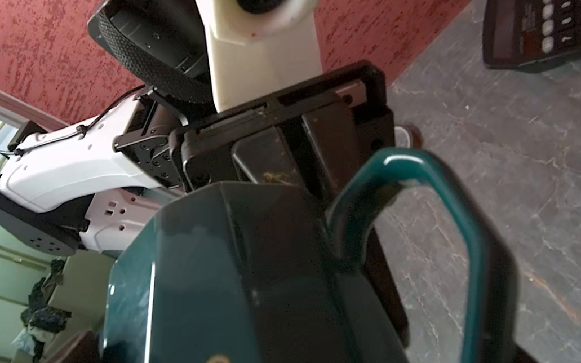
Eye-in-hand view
> For this image, determine the depth of point (173, 317).
A: 19 centimeters B: 43 centimeters C: 9 centimeters
C
> From the camera, how far is point (546, 287)?
A: 34 centimeters B: 24 centimeters C: 17 centimeters D: 12 centimeters
A
> How much is the distance from point (36, 8) to point (546, 287)?
A: 130 centimeters B: 74 centimeters
B
> Distance between point (73, 204) and point (173, 317) please
A: 38 centimeters B: 25 centimeters C: 56 centimeters D: 84 centimeters
A
